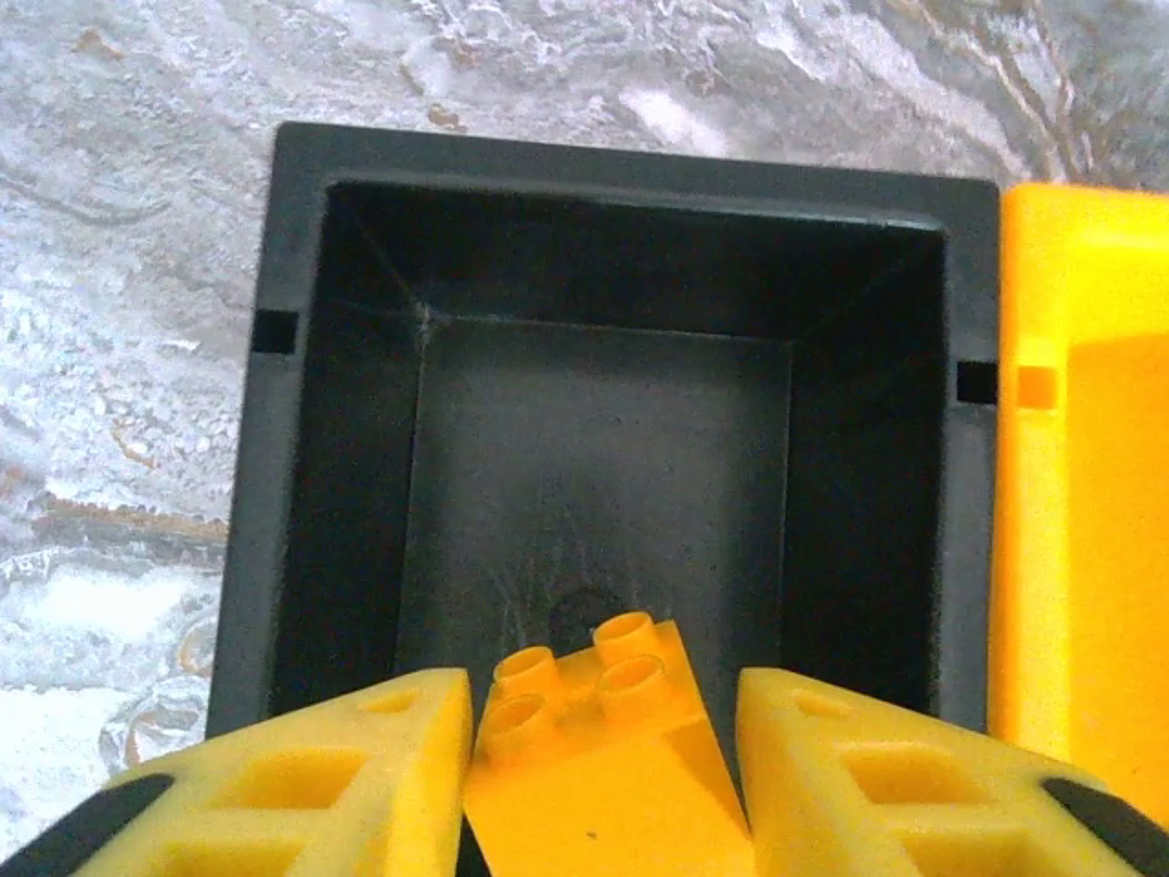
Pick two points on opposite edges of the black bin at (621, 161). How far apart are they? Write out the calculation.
Physical size ≈ 11.8 cm
Edges: (240, 428), (992, 487)
Size in pixels = √((992 − 240)² + (487 − 428)²) = 754 px
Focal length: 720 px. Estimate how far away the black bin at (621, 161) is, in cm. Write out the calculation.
Depth = focal length × physical size ÷ size in pixels = 720 × 11.8 ÷ 754 = 11.3 cm
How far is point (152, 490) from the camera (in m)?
0.185
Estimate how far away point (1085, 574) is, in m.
0.189
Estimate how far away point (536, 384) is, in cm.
18.9
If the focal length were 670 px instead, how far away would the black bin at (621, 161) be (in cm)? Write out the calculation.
Depth = focal length × physical size ÷ size in pixels = 670 × 11.8 ÷ 754 = 10.5 cm
